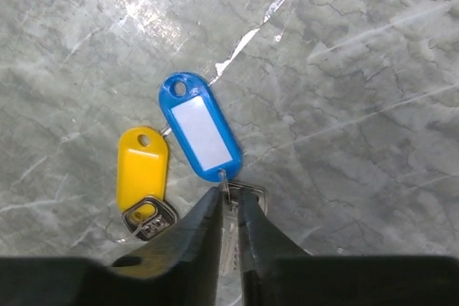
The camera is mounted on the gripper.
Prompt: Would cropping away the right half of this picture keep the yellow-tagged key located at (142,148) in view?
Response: yes

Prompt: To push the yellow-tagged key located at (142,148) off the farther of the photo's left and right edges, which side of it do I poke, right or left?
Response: left

